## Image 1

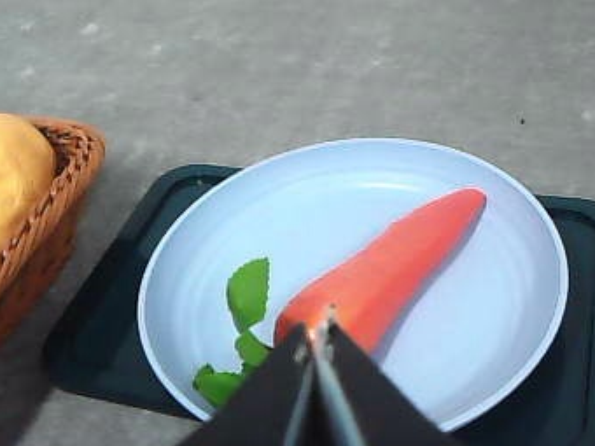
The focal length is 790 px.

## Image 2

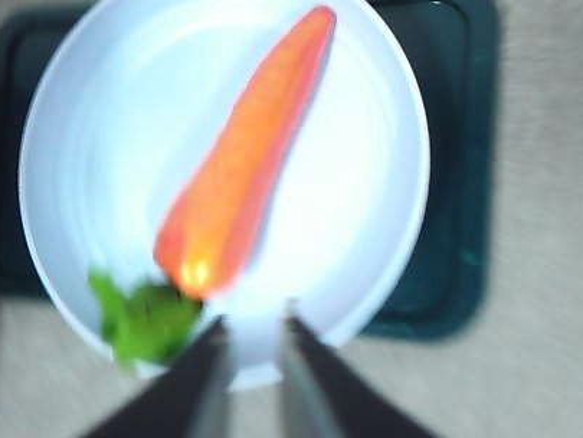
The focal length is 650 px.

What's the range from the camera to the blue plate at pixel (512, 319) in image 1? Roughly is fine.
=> Along the camera's viewing axis, the blue plate at pixel (512, 319) in image 1 is 359 millimeters out.
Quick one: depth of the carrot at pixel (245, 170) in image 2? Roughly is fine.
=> From the lens, the carrot at pixel (245, 170) in image 2 is about 276 millimeters away.
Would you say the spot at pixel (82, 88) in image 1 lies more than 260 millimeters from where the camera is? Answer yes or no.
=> yes
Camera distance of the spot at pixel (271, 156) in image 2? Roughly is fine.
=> From where the picture was taken, the spot at pixel (271, 156) in image 2 is about 282 millimeters away.
